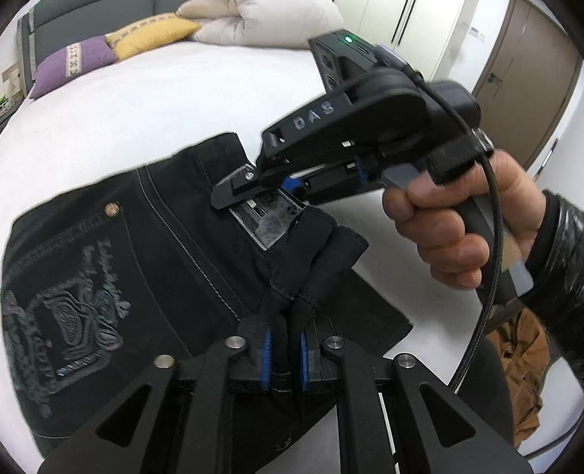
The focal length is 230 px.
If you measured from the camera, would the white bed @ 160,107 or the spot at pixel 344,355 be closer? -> spot at pixel 344,355
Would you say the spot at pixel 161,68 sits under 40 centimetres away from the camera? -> no
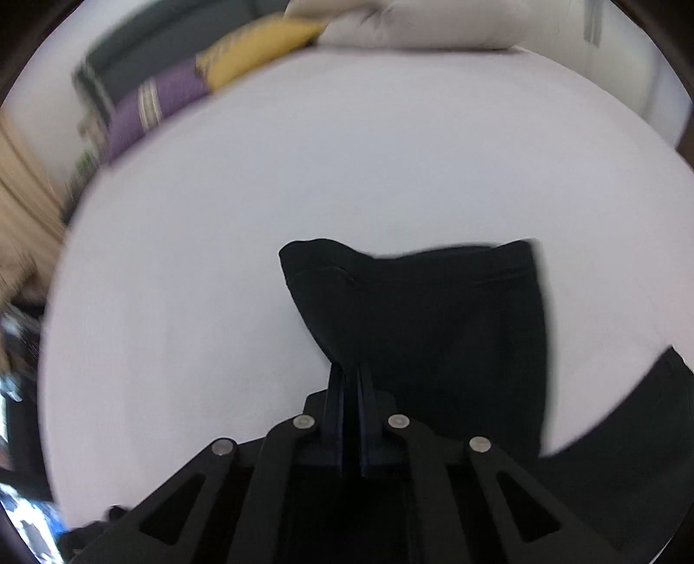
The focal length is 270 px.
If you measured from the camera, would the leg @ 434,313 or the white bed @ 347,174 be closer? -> leg
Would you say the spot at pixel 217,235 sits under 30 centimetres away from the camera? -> yes
